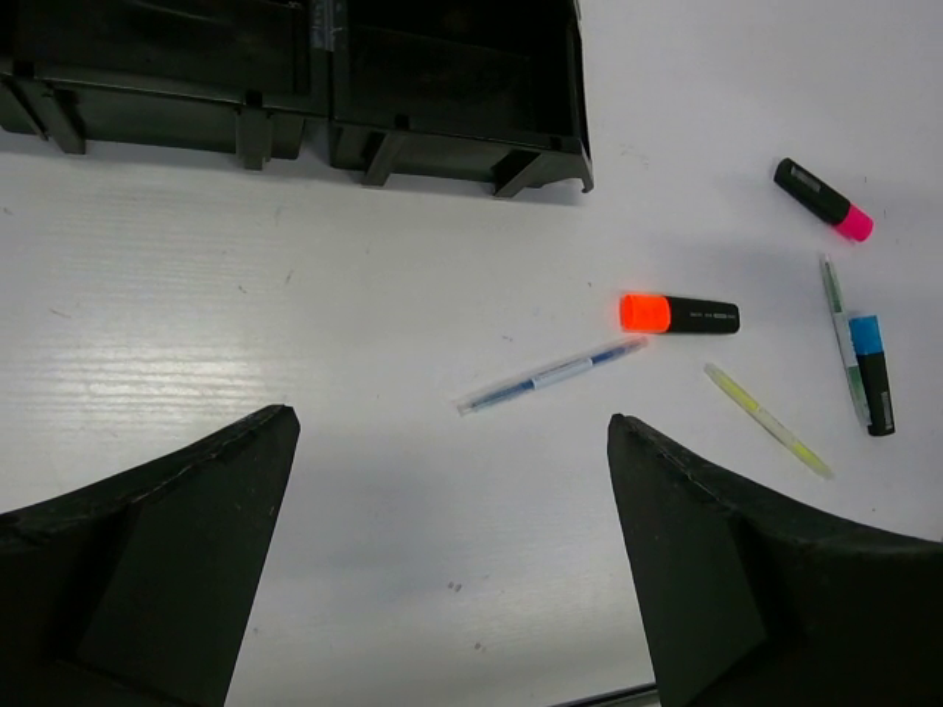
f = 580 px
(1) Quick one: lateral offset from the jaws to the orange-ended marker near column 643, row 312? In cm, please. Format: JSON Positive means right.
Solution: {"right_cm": 12.6}
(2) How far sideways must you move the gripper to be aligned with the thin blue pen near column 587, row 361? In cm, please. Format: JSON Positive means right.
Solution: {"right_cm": 8.5}
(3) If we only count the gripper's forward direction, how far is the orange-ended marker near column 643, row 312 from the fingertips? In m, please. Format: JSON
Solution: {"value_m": 0.205}
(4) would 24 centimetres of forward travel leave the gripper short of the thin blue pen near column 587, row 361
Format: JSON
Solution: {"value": false}
